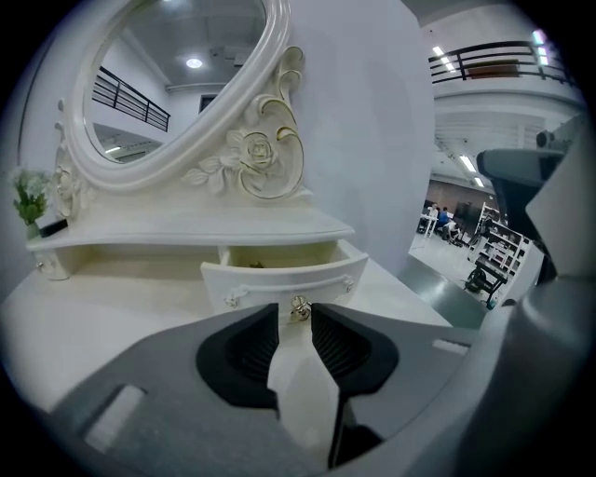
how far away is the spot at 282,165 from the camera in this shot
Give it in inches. Roughly 9.4 in
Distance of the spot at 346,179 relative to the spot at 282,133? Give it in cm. Roughly 19.3 cm
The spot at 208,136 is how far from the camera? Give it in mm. Roughly 172 mm
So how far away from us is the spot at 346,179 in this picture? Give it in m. Roughly 0.330 m
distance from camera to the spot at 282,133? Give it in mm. Roughly 214 mm
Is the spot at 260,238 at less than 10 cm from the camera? Nope
